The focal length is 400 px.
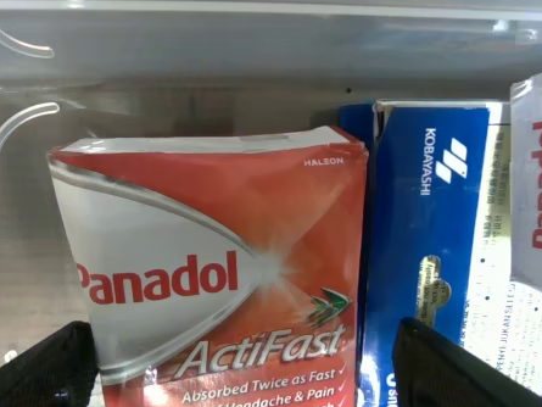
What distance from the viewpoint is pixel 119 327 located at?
0.08 metres

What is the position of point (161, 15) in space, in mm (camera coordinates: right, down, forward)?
(-32, -54, 110)

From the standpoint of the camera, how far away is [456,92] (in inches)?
5.28

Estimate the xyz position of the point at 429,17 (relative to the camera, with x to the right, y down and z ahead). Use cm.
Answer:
(4.9, -5.8, 12.7)

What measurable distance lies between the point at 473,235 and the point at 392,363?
0.04m

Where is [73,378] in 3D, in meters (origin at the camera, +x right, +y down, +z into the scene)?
(-0.042, 0.038, 0.081)

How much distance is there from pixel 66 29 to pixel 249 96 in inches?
2.18

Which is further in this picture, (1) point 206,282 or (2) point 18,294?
(2) point 18,294

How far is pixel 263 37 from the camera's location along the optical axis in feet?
0.39

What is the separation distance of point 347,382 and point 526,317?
0.188 ft

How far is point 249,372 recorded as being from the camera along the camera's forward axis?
0.09 m

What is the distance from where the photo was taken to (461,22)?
0.425 feet

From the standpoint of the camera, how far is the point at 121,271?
79 millimetres

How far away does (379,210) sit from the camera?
0.10 metres

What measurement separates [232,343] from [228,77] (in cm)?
7.5

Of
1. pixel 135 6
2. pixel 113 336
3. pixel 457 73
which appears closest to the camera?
pixel 113 336

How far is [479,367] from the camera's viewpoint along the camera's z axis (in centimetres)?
7.1

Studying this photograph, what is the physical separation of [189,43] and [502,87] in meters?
0.10

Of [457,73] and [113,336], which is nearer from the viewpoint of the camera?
[113,336]

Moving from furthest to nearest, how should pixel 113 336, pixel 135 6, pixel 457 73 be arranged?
pixel 457 73
pixel 135 6
pixel 113 336

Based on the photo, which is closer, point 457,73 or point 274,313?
point 274,313

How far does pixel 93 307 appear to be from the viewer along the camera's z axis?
80 mm

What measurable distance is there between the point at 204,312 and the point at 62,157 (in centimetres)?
4.4
